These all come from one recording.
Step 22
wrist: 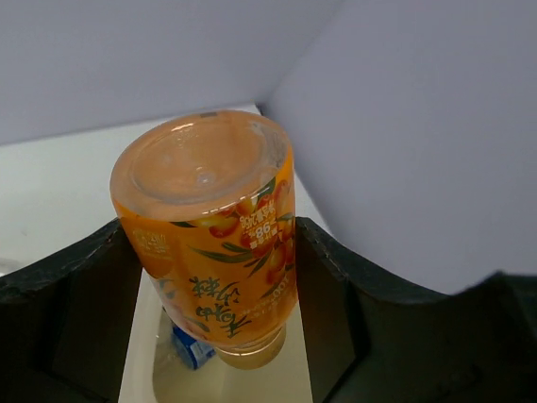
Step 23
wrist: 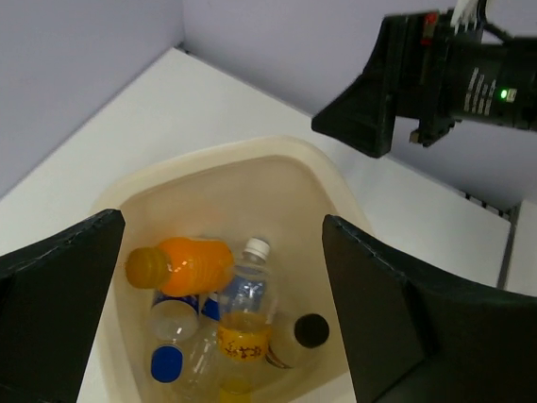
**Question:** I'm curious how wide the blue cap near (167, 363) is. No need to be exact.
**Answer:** 1 inch

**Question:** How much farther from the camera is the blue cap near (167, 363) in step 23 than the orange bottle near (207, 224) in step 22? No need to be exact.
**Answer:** 10 inches

